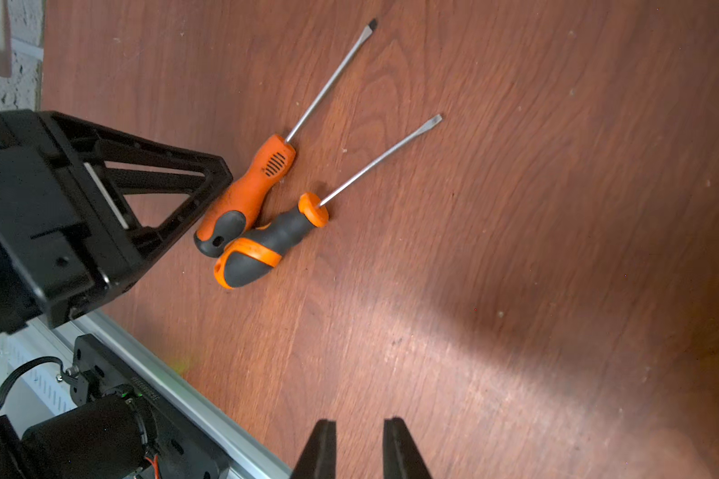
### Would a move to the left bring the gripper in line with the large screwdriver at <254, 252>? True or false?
True

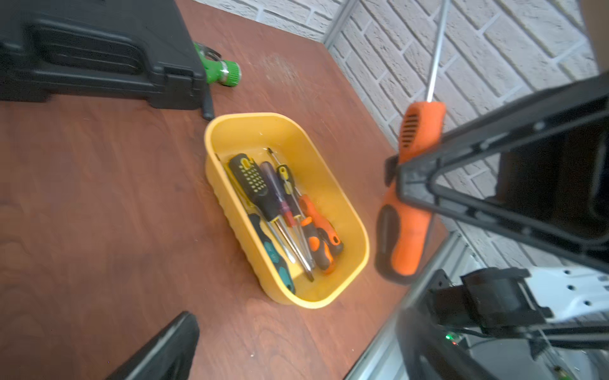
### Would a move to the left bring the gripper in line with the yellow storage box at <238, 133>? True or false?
True

